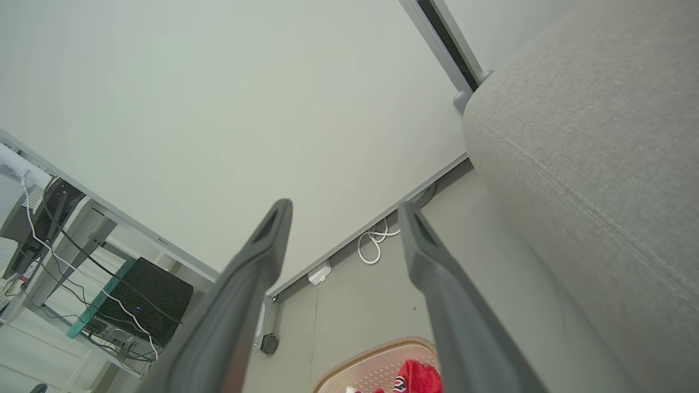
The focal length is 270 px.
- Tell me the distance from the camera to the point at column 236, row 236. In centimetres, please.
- 86.3 centimetres
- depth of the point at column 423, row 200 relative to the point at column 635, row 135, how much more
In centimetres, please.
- 67.7 centimetres
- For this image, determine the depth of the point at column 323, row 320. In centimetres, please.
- 83.0 centimetres
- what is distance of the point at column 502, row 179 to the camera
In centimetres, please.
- 33.0 centimetres
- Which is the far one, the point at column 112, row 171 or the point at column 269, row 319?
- the point at column 269, row 319
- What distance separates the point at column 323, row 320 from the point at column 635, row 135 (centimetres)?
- 83.1 centimetres
